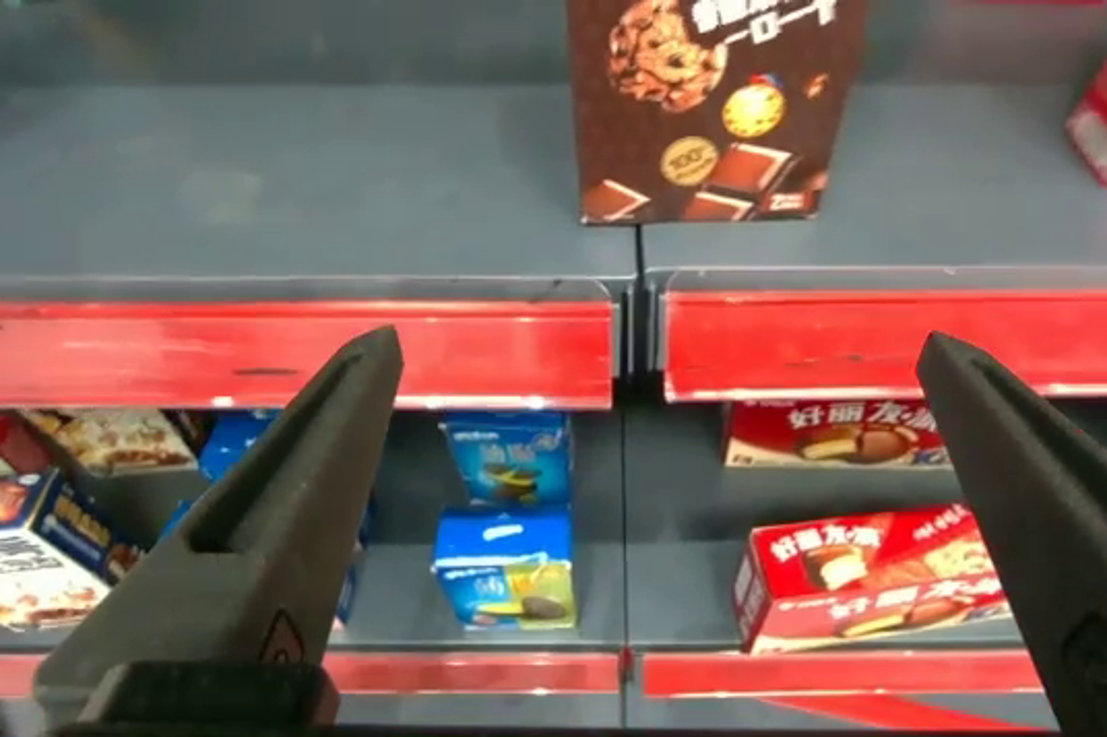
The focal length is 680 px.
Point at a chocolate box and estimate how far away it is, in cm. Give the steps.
Location: (713, 79)
Edge pixels: (575, 111), (841, 111)
Span in pixels = 841 - 575 = 266 px
Physical span ≈ 9.0 cm
Depth = focal length × physical span / span in pixels = 680 × 9.0 / 266 = 23.0 cm
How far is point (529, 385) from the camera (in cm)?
25.9
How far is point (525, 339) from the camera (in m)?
0.249
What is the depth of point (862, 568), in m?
0.488
